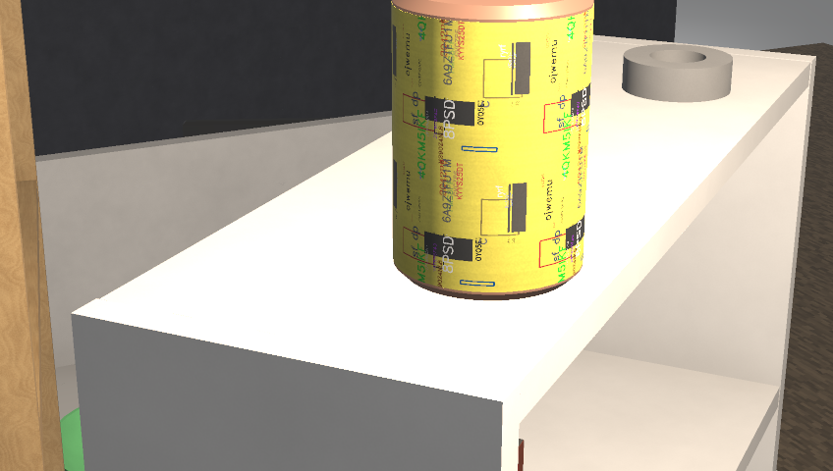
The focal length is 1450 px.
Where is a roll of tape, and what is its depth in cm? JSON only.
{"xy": [677, 73], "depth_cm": 80.0}
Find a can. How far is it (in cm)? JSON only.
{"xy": [490, 143], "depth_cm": 51.3}
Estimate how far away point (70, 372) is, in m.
1.54
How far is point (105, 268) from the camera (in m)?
1.54
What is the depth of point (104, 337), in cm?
52.3
